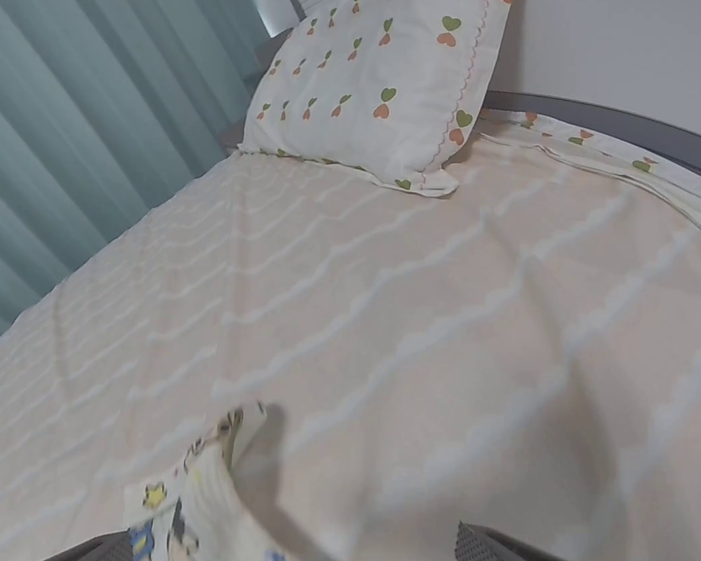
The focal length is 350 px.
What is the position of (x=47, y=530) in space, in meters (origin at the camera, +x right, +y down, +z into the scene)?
(-0.285, 0.225, 0.192)

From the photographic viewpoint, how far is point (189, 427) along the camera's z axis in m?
0.249

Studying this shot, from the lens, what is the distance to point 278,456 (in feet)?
0.686

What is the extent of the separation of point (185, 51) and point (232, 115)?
298mm

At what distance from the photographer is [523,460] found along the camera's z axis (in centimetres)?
16.5

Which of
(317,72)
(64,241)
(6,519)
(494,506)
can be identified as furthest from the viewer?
(64,241)

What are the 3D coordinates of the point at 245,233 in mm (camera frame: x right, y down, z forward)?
(-148, -72, 494)

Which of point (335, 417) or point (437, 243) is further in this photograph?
point (437, 243)

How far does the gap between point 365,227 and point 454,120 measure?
18.8 cm

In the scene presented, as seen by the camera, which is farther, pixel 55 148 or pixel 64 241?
pixel 64 241

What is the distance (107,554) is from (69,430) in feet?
1.239

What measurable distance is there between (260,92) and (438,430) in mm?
862

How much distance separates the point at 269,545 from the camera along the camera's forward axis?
134mm

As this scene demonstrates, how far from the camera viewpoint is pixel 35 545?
180 mm

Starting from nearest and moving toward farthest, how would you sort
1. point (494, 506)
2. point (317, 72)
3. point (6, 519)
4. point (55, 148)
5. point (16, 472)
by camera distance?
point (494, 506) → point (6, 519) → point (16, 472) → point (317, 72) → point (55, 148)

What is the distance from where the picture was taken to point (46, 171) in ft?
3.006

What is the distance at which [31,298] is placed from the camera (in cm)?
99.9

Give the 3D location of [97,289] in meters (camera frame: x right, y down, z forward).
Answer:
(-0.516, -0.004, 0.606)

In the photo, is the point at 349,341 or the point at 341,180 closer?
the point at 349,341

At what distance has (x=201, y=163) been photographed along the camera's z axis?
49.84 inches

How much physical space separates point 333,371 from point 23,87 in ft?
4.445

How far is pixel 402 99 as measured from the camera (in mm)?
437

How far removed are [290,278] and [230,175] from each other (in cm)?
52.5
